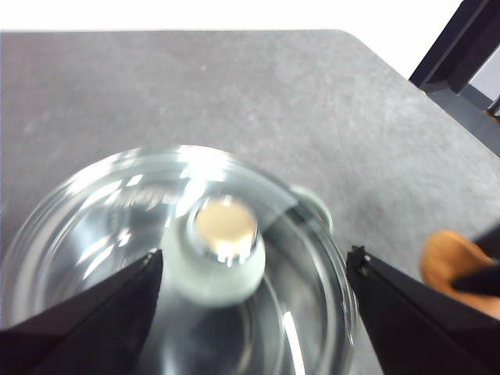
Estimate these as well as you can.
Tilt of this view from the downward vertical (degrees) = 45
